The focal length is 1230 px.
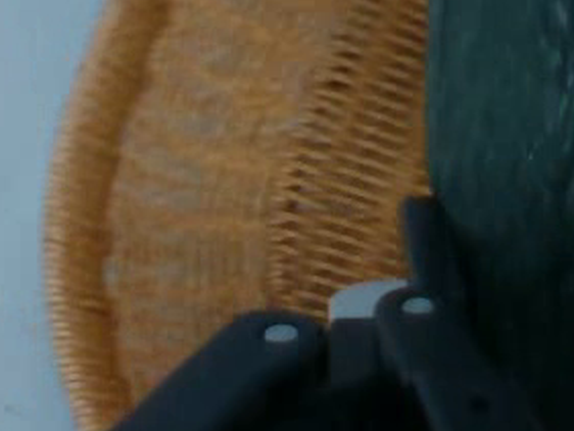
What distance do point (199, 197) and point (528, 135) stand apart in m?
0.267

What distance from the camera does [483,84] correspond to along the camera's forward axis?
0.169 meters

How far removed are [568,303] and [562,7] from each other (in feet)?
0.136

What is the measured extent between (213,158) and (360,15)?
7.1cm

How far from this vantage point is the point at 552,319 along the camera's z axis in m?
0.173

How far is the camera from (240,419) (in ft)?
0.433

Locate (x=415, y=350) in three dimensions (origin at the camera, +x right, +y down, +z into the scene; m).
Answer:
(0.014, 0.015, 0.135)

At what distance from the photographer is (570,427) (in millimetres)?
176

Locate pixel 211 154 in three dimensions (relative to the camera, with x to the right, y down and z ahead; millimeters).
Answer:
(-26, -21, 427)

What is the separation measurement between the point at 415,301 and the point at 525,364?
33mm

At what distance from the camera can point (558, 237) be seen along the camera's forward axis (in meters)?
0.170

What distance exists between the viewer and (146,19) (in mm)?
413

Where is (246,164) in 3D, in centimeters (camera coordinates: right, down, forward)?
(-1.4, -1.8, 42.7)

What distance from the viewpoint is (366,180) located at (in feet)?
1.374

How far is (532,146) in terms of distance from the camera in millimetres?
168

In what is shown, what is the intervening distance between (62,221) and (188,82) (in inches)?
2.48

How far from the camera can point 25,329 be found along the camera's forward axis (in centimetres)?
54.7
